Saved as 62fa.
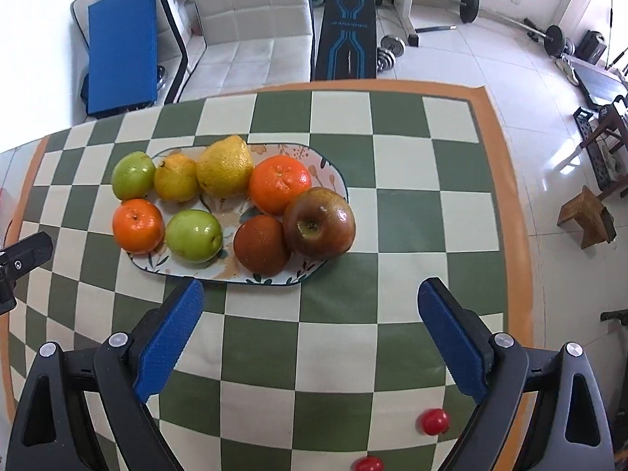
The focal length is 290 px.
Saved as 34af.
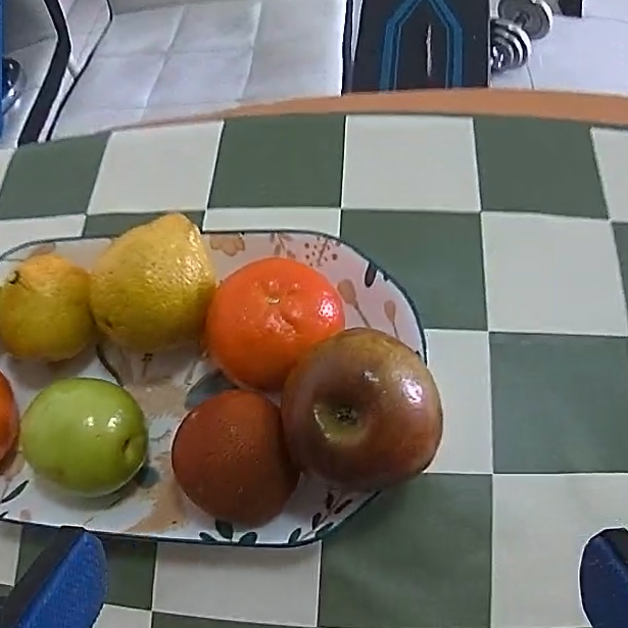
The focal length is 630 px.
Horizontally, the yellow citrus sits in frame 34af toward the left.
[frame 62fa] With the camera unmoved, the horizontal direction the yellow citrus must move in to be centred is right.
